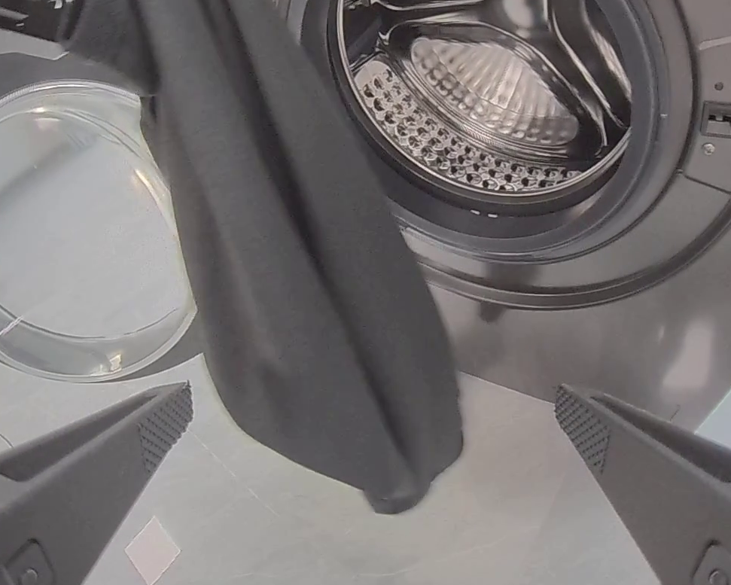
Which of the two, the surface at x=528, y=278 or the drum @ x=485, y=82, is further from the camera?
the drum @ x=485, y=82
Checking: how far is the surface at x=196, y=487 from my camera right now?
roughly 63.7cm
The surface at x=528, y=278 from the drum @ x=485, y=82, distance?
roughly 33.1cm
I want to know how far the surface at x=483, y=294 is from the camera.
roughly 42.8cm
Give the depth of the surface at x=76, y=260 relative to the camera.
roughly 35.7cm
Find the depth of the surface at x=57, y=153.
roughly 28.1cm
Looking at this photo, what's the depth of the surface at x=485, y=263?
roughly 39.2cm
